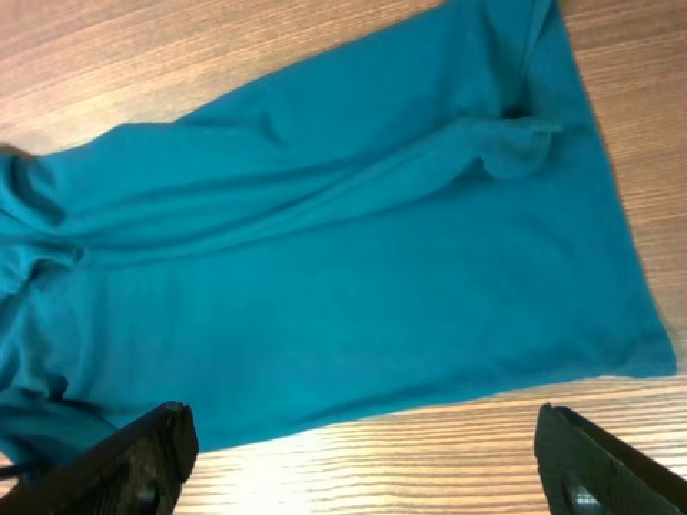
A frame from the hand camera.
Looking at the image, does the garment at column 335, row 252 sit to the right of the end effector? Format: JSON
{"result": false}
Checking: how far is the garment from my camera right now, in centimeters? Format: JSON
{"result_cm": 40.0}
